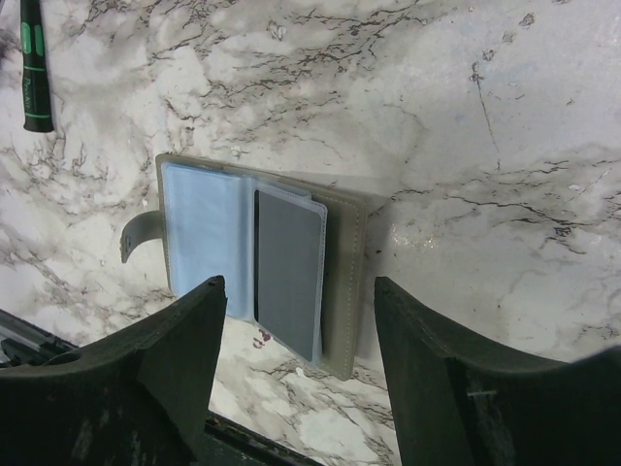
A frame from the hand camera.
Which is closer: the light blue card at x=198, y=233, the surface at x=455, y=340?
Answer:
The surface at x=455, y=340.
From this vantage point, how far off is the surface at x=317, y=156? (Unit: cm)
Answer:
About 19.8 cm.
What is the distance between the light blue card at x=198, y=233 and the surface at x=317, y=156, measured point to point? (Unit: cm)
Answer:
About 9.7 cm.
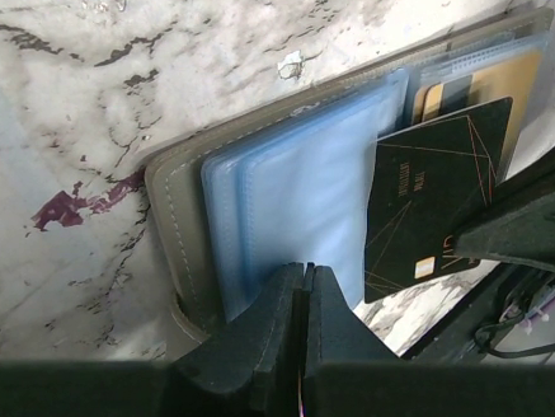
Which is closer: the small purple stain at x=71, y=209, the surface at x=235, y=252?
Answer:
The small purple stain at x=71, y=209.
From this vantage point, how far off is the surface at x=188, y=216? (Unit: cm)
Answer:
About 12.2 cm.
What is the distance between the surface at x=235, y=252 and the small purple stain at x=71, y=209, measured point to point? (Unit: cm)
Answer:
About 4.1 cm.
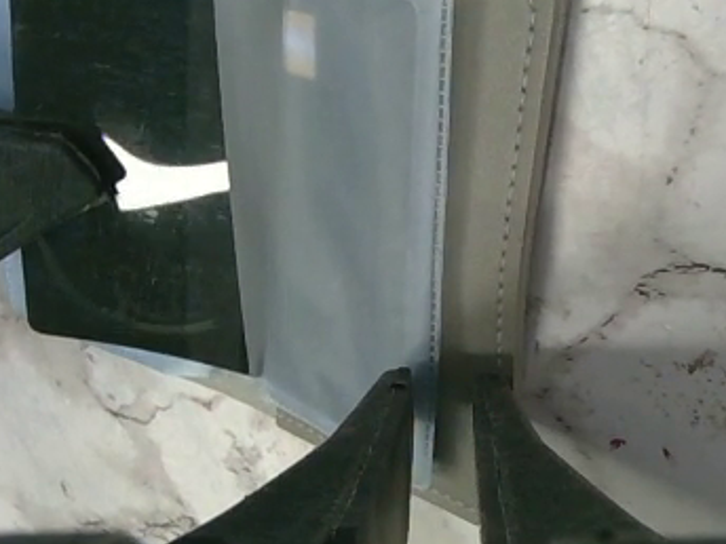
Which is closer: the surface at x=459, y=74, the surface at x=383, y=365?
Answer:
The surface at x=459, y=74.
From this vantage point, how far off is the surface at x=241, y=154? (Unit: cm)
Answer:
About 16.3 cm.
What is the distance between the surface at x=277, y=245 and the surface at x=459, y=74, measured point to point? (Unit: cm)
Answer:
About 5.5 cm.
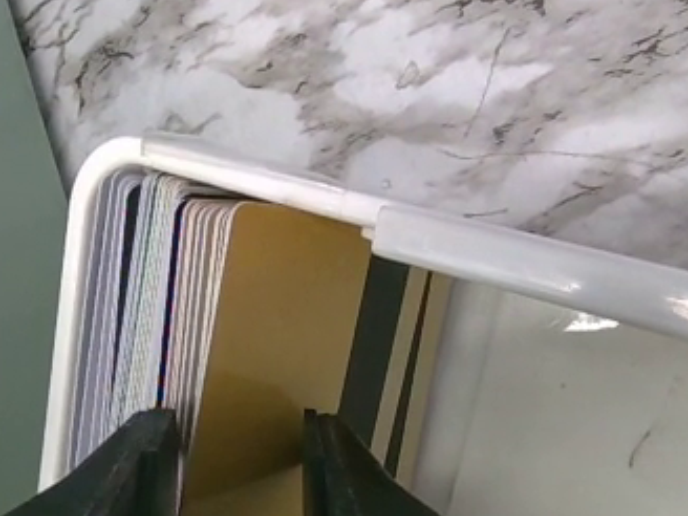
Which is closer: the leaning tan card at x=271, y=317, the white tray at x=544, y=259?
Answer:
The white tray.
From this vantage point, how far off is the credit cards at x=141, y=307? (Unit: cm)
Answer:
About 14.1 cm.
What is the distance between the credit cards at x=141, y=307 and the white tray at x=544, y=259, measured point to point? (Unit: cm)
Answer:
About 6.9 cm.
